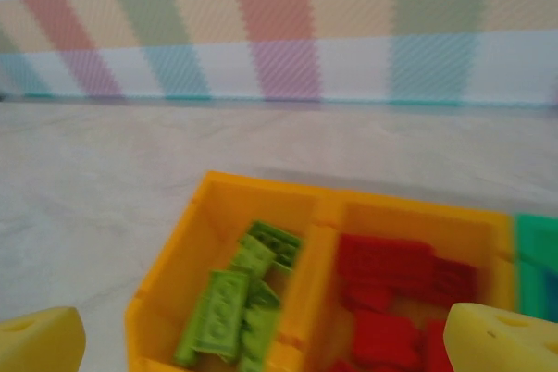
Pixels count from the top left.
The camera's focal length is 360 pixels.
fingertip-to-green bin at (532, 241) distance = 22.1 centimetres
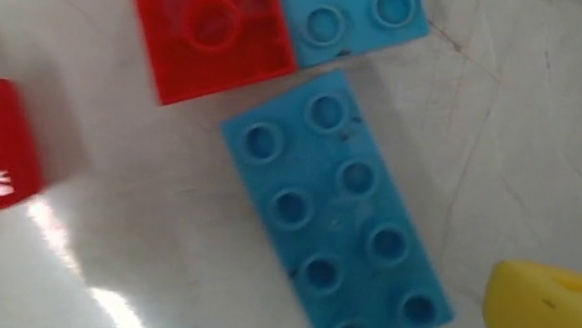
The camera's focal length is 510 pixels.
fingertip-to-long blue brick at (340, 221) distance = 3.6 centimetres
